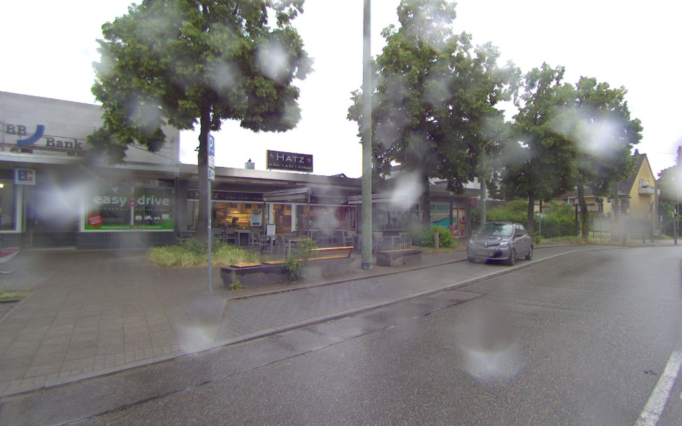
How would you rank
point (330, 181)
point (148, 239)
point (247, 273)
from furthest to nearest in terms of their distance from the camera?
point (330, 181) > point (148, 239) > point (247, 273)

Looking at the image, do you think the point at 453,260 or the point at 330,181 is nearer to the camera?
the point at 453,260

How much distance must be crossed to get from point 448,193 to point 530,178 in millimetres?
5304

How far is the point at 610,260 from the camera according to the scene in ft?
27.0

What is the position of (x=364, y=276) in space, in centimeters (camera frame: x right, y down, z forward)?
(64, 164, 987)

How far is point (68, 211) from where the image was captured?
57.7 feet

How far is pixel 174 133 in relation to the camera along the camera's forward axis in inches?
719

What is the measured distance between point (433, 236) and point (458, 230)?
13.2m

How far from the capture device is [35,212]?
1690 cm

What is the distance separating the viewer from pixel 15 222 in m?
15.4

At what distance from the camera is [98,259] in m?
12.2

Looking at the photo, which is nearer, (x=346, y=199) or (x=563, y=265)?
(x=563, y=265)

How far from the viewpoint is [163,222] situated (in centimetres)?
1839

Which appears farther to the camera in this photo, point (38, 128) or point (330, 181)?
point (330, 181)

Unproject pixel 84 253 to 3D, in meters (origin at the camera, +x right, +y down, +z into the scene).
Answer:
(-9.76, 1.49, 14.02)

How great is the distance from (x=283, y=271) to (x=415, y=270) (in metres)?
4.34

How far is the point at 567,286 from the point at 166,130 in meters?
17.7

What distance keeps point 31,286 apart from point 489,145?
25.2 m

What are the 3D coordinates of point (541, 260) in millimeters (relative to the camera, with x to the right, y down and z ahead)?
(7674, 1751, 13944)

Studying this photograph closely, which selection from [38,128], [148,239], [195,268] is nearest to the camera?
[195,268]

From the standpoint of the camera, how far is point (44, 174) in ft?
52.1

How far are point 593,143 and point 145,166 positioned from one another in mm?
25519

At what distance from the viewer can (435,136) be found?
1948 cm
